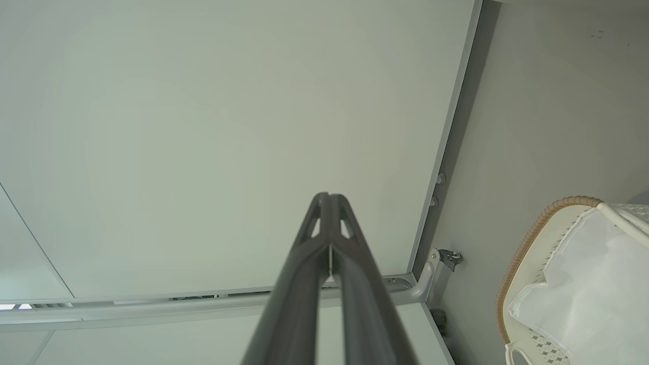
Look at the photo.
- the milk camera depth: Not found
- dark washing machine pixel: Not in this picture
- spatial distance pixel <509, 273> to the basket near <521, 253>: 4.6 cm
